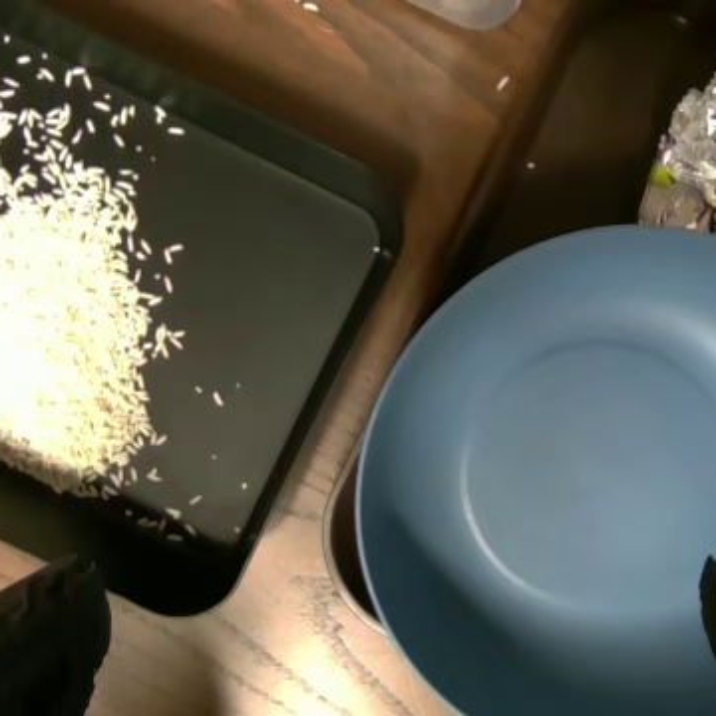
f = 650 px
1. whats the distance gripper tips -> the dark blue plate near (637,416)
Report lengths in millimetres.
Looks like 209 millimetres.
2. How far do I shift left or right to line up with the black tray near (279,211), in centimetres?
Probably 5.1 centimetres to the left.
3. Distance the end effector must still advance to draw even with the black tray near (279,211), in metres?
0.200 metres.
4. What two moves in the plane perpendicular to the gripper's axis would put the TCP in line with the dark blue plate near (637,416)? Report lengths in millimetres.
You'd move 102 millimetres to the right and 71 millimetres down.
